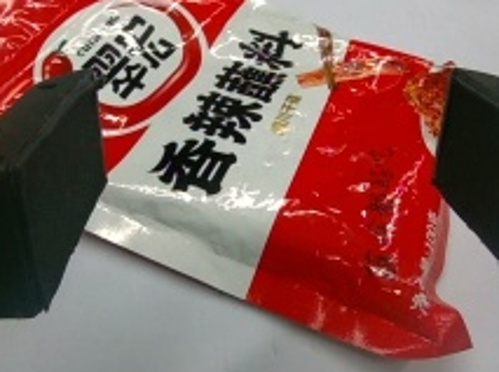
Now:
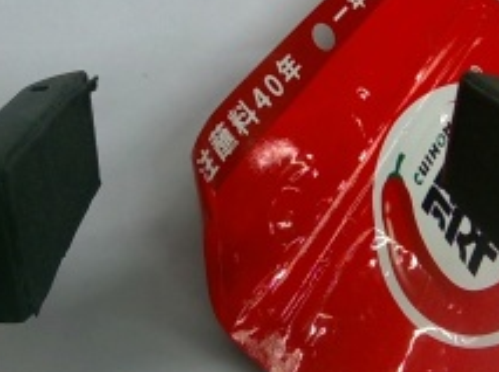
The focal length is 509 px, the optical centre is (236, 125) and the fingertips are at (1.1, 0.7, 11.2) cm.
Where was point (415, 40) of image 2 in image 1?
out of view
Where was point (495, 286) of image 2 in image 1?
[139, 102]
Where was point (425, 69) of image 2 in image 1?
out of view
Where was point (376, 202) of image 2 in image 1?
[36, 67]
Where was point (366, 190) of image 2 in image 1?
[32, 62]
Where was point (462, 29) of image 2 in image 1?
out of view
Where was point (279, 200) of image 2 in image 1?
out of view
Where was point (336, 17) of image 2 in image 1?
out of view
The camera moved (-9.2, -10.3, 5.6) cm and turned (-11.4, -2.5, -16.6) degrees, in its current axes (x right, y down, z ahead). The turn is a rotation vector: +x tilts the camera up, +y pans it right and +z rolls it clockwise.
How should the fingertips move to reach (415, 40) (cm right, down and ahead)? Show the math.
Match in image 1: out of view, so can't triangulate
Depth ~ 16.1 cm
Right of the camera = (x - centre x) * depth / focal length = (415 - 236) * 16.1 / 509 = 5.7 cm
Down from the camera = (y - centre y) * depth / focal length = (40 - 125) * 16.1 / 509 = -2.7 cm
Offset = (right, down, depth) - fingertips = (5.7, -2.7, 16.1) - (1.1, 0.7, 11.2) = (4.6, -3.4, 4.9) cm
Between the fingers? no
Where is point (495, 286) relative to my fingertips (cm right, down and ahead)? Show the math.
Match in image 1: (139, 102)
Lens distortion: small
Without the rotation = (139, 102) rotated by (11.4, 2.5, 16.6) degrees = (184, -25)
Parallax in x = 184 - 495 = -311 px
Pixels from centre = 184 - 236 = -52 px
Depth = (focal length * move right - pixels from centre * move ahead) / parallax = (509 * (-9.2) - (-52) * 5.6) / (-311) = (-4682.8 - (-291.2)) / (-311) = -4391.6 / (-311) = 14.1 cm
Right of the camera = (x - centre x) * depth / focal length = (495 - 236) * 14.1 / 509 = 7.2 cm
Down from the camera = (y - centre y) * depth / focal length = (286 - 125) * 14.1 / 509 = 4.5 cm
Offset = (right, down, depth) - fingertips = (7.2, 4.5, 14.1) - (1.1, 0.7, 11.2) = (6.1, 3.8, 2.9) cm
Between the fingers? no
